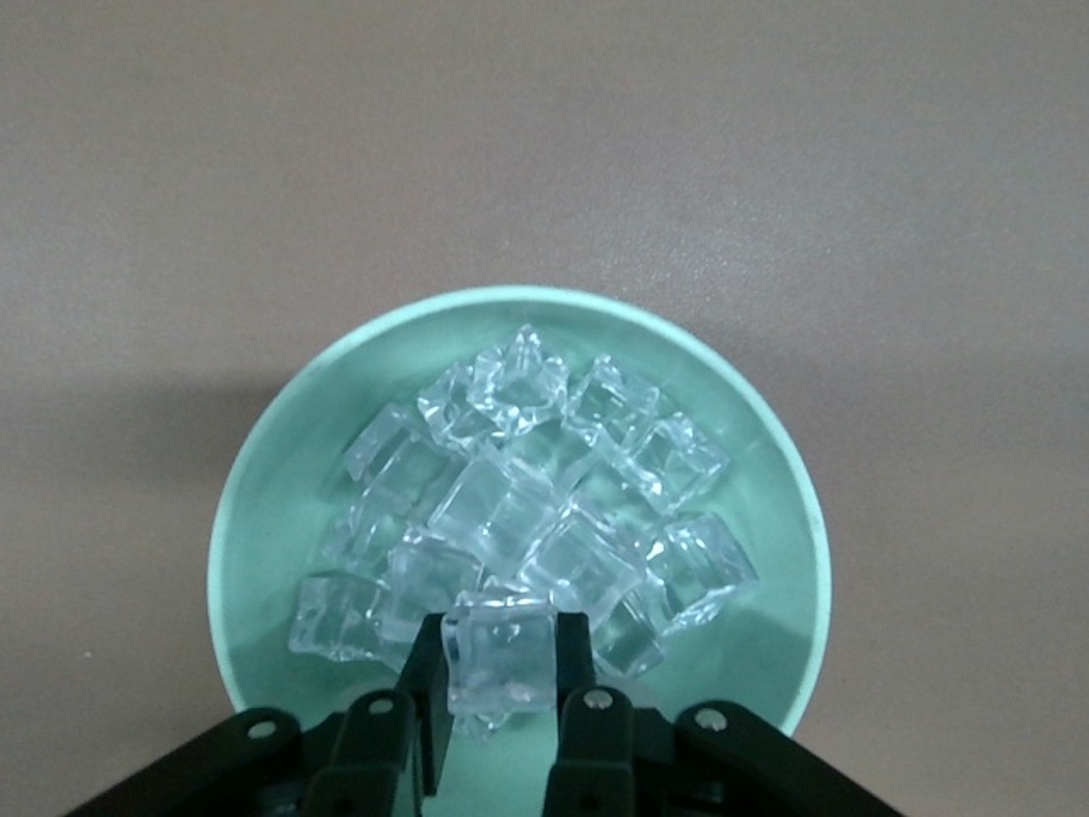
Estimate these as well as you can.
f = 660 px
1. From this view, does the ice cube @ (334,625) appear narrower than 0.7cm?
(1) Yes (2) No
(2) No
2. If the robot picked up the green bowl @ (758,656), which horizontal direction would it need to carry it to reach the ice cube @ (334,625)?
(1) left (2) right
(1) left
